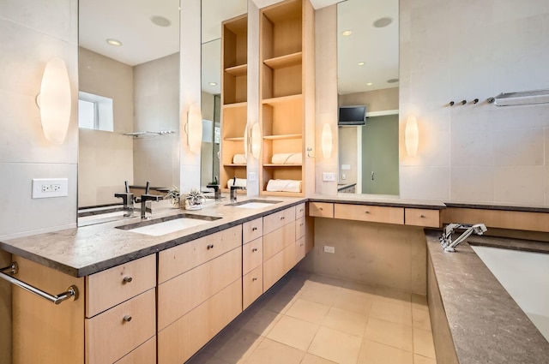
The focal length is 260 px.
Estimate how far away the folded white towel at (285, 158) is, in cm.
309.6
